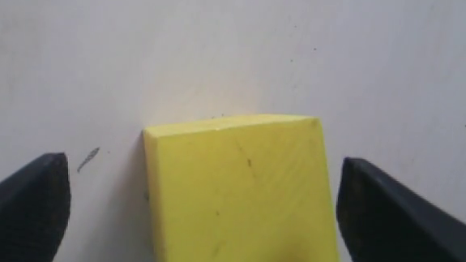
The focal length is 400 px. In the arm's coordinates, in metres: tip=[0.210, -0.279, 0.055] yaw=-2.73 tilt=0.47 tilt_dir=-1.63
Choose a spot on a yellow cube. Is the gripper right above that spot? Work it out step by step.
Yellow cube: pixel (239, 203)
Going straight down, the gripper lands at: (204, 179)
Error right in the image ≈ 0.012 m
Error up in the image ≈ -0.008 m
Image right, in the arm's axes = (cos(yaw), sin(yaw)) = (cos(-2.73), sin(-2.73)) = (-0.916, -0.400)
Image up, in the arm's axes = (-sin(yaw), cos(yaw)) = (0.400, -0.916)
Move = error right · image right + error up · image up = 0.012 · (-0.916, -0.400) + (-0.008) · (0.400, -0.916) = (-0.014, 0.003) m
Goal = tip + move = (0.210, -0.279) + (-0.014, 0.003) = (0.196, -0.276) m
Length of the move = √((-0.014)² + 0.003²) = 0.014 m
Lined up (within 0.02 m)? 0.014 < 0.02, so yes
